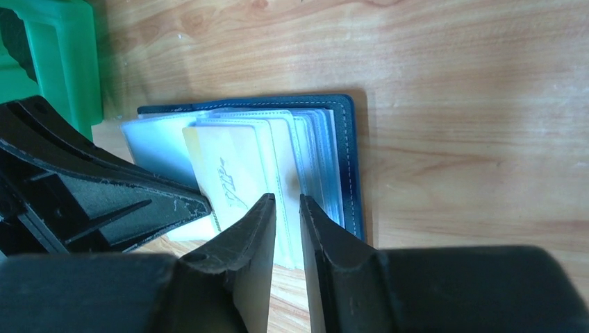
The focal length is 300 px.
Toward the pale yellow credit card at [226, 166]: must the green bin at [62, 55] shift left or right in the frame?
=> Right.
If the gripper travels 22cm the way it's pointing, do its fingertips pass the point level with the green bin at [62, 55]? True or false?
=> True.
